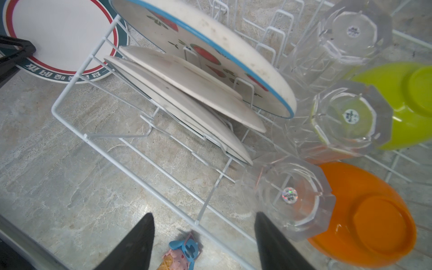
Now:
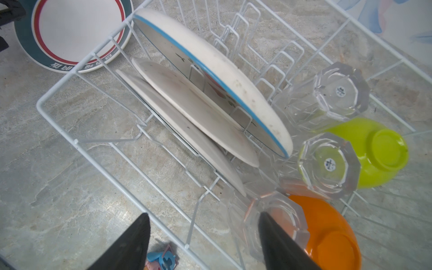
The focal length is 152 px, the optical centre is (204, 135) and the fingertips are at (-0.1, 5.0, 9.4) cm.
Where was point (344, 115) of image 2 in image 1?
[362, 56]
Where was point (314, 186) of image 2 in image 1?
[334, 143]
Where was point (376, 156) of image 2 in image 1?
[418, 102]
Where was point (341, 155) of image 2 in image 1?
[365, 104]
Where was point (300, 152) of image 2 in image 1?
[312, 109]
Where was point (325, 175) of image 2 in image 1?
[347, 129]
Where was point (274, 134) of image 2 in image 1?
[260, 75]
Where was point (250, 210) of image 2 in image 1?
[259, 179]
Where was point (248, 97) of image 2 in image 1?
[218, 36]
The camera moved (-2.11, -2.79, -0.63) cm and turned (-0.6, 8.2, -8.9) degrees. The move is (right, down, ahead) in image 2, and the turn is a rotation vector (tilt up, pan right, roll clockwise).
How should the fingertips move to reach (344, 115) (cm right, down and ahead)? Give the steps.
In image 1: (362, 56)
Lens distortion: small, but non-square pixels can throw off triangulation
Estimated depth: about 17.4 cm
Right of the camera: about 16.2 cm
Down from the camera: about -2.2 cm
From the fingertips = (right, down, depth) - fingertips = (16.2, -2.2, 17.4) - (-0.1, 5.0, 9.4) = (16.3, -7.2, 8.0) cm
If I closed now, would that point be between the fingertips? no
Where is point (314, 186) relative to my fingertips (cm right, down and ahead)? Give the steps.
In image 1: (334, 143)
Lens distortion: small, but non-square pixels can throw off triangulation
Estimated depth: about 16.0 cm
Right of the camera: about 11.7 cm
Down from the camera: about 5.1 cm
From the fingertips = (right, down, depth) - fingertips = (11.7, 5.1, 16.0) - (-0.1, 5.0, 9.4) = (11.8, 0.1, 6.6) cm
If I closed now, would that point be between the fingertips? no
